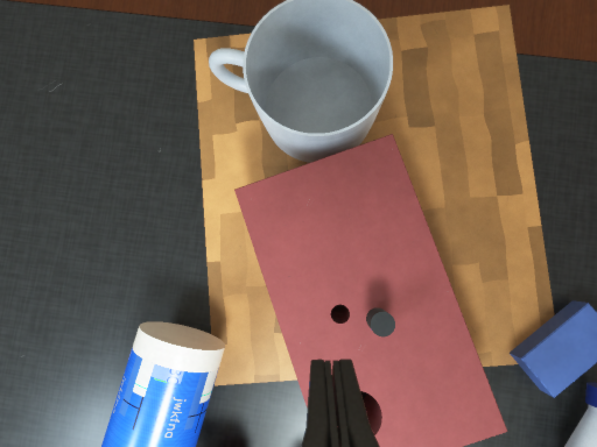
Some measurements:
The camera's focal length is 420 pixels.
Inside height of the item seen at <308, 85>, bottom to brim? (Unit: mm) 76 mm
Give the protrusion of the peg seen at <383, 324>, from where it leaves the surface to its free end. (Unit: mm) 24 mm
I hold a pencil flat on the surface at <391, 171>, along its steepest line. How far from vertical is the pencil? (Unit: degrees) 90 deg
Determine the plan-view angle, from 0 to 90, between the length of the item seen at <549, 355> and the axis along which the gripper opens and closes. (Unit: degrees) 38 deg
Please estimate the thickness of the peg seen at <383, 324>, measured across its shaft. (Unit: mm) 14 mm
